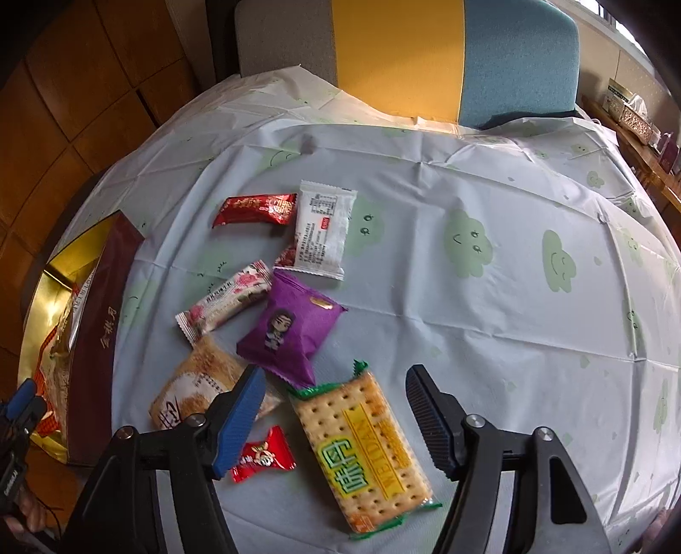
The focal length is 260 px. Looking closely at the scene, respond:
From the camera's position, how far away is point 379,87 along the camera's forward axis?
1.896 ft

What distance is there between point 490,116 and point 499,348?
2.470 ft

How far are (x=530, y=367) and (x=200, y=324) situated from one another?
0.239 metres

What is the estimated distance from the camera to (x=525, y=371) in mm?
142

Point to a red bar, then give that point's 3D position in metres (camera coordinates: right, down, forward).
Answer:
(256, 209), at (-0.068, -0.076, 0.208)

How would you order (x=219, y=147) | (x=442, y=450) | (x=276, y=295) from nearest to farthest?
(x=442, y=450)
(x=276, y=295)
(x=219, y=147)

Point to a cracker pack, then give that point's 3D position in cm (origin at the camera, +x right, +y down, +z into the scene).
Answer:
(366, 452), at (1.7, 8.2, 12.1)

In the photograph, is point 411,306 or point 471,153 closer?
point 411,306

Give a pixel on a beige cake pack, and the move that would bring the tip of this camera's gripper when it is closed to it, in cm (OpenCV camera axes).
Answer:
(196, 384), offset (-8.9, 1.8, 1.4)

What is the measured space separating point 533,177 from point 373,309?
257mm

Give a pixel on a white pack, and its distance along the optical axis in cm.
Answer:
(324, 230), 19.5 cm

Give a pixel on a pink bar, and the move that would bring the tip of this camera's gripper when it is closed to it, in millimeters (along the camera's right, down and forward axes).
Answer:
(226, 301), offset (-78, -34, 45)

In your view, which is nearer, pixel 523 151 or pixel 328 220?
pixel 328 220

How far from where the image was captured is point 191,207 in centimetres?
23.9

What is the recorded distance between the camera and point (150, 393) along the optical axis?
16.0 cm

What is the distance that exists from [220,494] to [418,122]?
2.693ft

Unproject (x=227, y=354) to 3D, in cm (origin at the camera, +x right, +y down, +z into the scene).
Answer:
(-7.1, 3.7, 16.0)

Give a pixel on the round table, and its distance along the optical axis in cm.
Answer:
(490, 320), 16.2 cm

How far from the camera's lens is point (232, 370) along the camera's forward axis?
15.1 cm

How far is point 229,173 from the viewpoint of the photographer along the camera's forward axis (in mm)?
248

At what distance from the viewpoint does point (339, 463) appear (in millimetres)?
120

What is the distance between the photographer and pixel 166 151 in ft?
1.189

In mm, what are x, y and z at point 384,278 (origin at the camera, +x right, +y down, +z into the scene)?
(36, -14, 186)
